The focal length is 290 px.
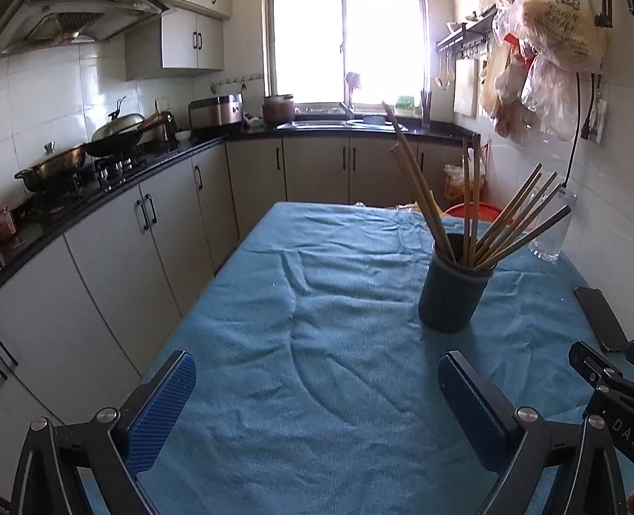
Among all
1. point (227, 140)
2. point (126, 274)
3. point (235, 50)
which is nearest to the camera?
point (126, 274)

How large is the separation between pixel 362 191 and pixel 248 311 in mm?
1331

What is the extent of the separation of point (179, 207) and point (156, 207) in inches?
6.79

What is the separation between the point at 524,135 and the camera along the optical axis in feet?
2.61

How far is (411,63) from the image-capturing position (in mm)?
1620

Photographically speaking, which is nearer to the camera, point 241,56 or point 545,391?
point 545,391

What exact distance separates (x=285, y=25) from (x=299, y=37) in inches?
6.50

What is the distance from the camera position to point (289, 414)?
240 mm

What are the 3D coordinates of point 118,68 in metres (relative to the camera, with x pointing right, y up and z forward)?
(-1.145, 1.114, 1.078)

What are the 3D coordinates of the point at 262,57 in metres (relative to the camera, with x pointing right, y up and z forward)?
(-0.391, 1.459, 1.682)

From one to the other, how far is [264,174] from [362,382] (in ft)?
4.99

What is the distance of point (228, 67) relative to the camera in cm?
173.9

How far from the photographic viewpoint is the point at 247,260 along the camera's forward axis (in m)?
0.47

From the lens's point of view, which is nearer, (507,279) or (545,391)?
(545,391)

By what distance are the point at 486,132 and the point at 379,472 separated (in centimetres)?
150.3

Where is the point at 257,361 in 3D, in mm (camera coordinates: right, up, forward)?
(-65, -113, 294)

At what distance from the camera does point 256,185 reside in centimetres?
166.1

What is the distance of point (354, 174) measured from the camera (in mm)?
1524

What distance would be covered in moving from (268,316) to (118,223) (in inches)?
32.24

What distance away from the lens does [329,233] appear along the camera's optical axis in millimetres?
544

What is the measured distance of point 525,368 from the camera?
10.23 inches

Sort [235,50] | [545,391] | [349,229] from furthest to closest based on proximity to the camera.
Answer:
1. [235,50]
2. [349,229]
3. [545,391]

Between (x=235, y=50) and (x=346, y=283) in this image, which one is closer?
(x=346, y=283)
